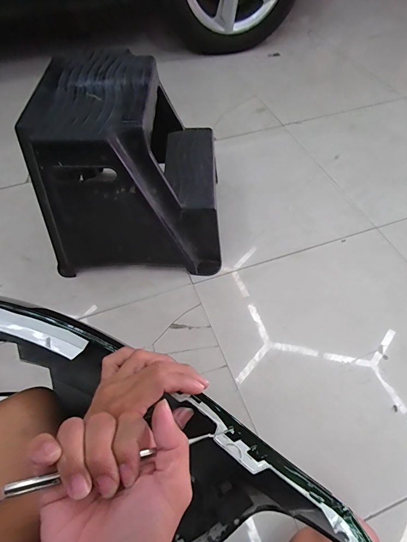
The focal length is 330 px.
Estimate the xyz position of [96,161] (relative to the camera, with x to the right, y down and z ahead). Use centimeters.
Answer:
(-20.8, -21.3, 65.6)

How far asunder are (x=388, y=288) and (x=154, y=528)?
0.892 m

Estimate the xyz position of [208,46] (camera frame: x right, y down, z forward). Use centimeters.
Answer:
(2.6, -119.1, 179.2)

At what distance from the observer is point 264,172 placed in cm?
117.7

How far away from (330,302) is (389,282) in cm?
17.7

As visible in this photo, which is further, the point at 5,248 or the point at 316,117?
the point at 316,117

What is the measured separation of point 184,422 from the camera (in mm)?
280

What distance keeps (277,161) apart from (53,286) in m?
0.863

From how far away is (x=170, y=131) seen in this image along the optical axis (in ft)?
3.158

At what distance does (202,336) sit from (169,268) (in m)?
0.214

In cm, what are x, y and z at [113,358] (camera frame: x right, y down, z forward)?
(-8.2, 8.1, 30.4)

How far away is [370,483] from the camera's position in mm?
643

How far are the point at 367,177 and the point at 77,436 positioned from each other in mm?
1252

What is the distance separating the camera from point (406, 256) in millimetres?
991

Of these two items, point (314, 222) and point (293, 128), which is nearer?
point (314, 222)

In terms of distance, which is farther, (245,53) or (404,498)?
(245,53)

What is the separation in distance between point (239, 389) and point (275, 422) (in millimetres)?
101

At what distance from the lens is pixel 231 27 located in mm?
1673

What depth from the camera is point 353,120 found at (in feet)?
4.582

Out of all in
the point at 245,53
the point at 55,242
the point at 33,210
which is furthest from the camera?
the point at 245,53

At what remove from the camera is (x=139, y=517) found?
0.616ft

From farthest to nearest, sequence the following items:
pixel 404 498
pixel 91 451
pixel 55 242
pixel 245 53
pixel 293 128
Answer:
pixel 245 53 → pixel 293 128 → pixel 55 242 → pixel 404 498 → pixel 91 451

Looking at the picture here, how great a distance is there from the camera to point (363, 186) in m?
1.158
